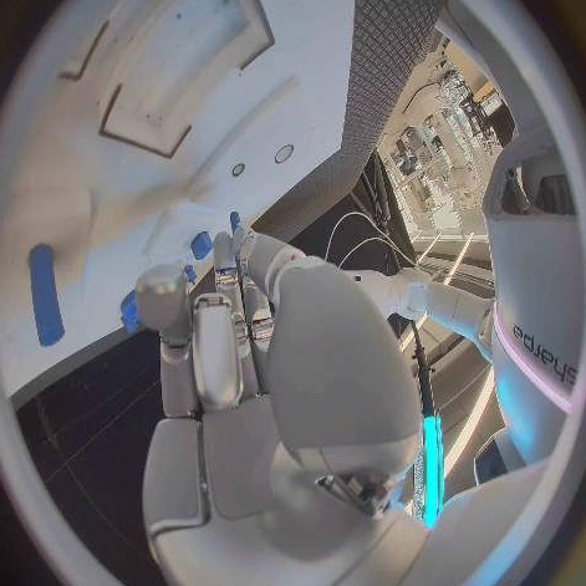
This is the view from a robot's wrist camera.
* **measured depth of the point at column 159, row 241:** 12.8 cm
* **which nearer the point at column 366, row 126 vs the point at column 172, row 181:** the point at column 172, row 181
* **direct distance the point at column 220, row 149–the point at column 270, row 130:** 4.2 cm
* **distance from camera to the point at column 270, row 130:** 10.9 cm
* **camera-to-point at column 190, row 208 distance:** 12.7 cm
